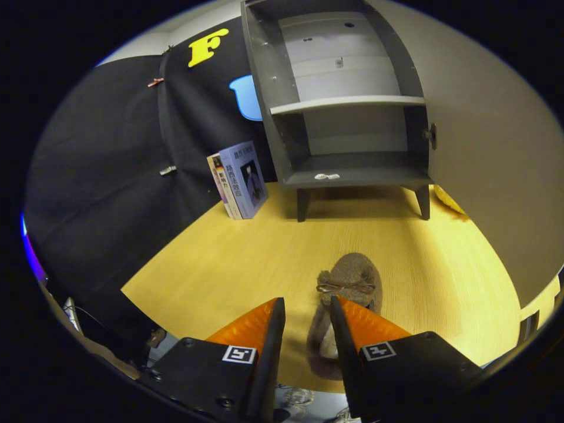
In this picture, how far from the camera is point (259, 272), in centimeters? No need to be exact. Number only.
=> 39
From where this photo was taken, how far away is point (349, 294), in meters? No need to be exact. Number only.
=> 0.20
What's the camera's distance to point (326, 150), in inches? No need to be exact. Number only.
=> 26
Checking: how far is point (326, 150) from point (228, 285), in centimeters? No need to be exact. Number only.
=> 59
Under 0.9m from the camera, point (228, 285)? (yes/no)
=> yes
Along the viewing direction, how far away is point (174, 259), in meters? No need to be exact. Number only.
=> 0.52
